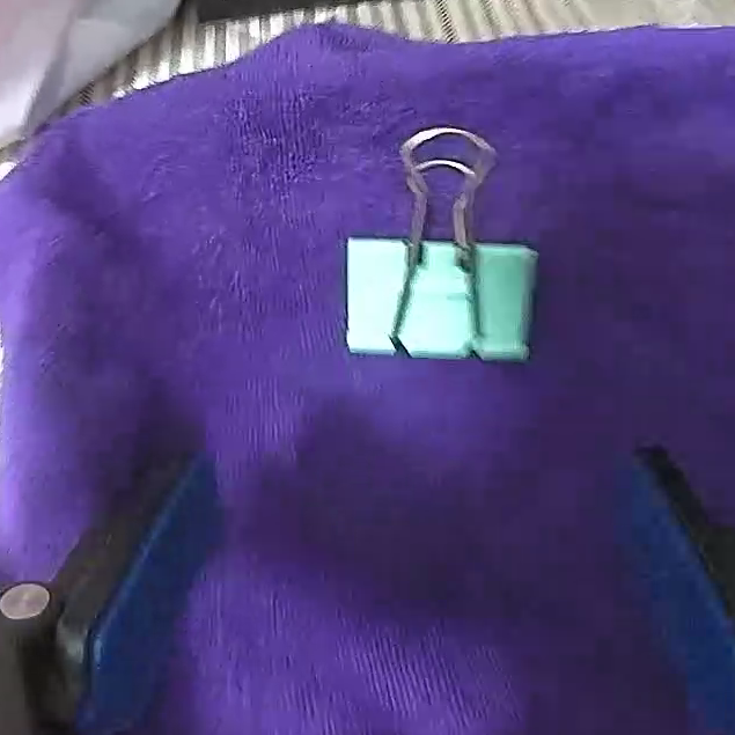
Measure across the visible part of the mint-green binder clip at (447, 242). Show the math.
Actual size ≈ 3.8 cm
Edge pixels: (350, 238), (526, 246)
Size in pixels = √((526 − 350)² + (246 − 238)²) = 176 px
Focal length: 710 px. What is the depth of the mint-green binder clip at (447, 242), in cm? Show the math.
Distance from the camera = focal length × actual size / size in pixels = 710 × 3.8 / 176 = 15.3 cm
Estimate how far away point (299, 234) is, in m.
0.173
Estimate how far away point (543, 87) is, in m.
0.174
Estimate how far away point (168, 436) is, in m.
0.151
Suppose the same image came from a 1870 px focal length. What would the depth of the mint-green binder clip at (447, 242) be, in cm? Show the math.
Distance from the camera = focal length × actual size / size in pixels = 1870 × 3.8 / 176 = 40.4 cm
